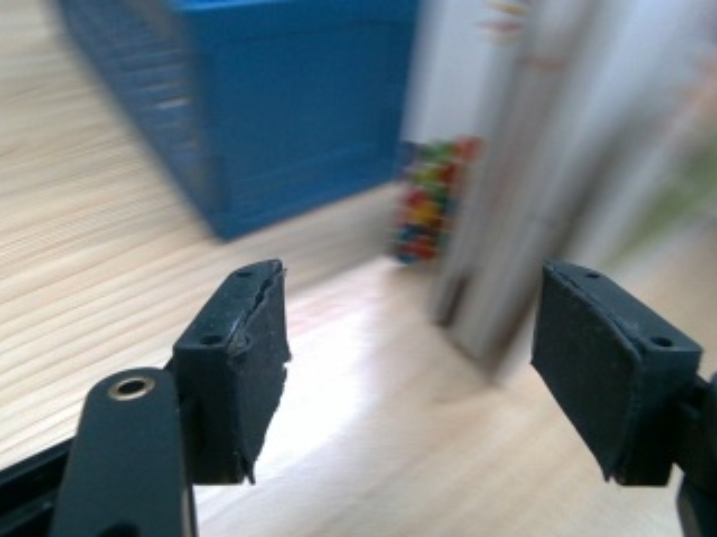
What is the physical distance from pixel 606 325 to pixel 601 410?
1.3 centimetres

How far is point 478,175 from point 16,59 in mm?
309

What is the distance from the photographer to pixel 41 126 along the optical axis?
25.0cm

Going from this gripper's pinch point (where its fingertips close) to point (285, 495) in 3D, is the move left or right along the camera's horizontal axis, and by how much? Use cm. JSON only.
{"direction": "left", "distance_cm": 3.1}

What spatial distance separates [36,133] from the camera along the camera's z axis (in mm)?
246

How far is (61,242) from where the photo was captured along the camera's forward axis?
19.4cm

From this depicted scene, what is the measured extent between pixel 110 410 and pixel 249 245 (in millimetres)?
149

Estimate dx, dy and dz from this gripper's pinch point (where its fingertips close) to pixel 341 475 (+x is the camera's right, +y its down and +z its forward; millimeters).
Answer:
(-16, 53, 28)

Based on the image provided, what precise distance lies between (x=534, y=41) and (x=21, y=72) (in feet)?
0.999

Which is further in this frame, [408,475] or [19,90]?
[19,90]

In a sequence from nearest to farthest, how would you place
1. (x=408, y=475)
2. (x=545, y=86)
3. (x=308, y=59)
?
(x=545, y=86), (x=408, y=475), (x=308, y=59)

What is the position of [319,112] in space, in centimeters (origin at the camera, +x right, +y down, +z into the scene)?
(-1.5, -6.0, 18.8)

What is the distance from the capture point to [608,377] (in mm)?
70

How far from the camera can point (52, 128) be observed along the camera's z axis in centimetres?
25.0

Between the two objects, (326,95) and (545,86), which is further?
(326,95)

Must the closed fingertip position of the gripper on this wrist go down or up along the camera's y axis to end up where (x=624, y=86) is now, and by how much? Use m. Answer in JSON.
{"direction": "up", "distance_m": 0.049}

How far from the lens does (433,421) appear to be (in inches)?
6.14

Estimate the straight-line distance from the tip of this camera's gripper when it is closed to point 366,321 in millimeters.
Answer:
70

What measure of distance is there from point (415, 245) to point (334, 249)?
0.113 feet

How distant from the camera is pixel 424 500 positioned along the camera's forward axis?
0.138m

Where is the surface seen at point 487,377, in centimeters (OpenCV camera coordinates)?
(4.5, 3.8, 17.0)

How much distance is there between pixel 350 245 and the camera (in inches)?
8.31

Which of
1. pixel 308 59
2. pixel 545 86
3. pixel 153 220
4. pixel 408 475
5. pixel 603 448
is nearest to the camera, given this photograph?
pixel 603 448

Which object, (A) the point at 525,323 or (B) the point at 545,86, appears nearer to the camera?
(B) the point at 545,86

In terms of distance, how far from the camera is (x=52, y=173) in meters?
0.224

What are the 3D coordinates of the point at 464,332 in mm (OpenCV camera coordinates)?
(38, 23, 174)

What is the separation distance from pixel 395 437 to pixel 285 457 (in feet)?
0.111
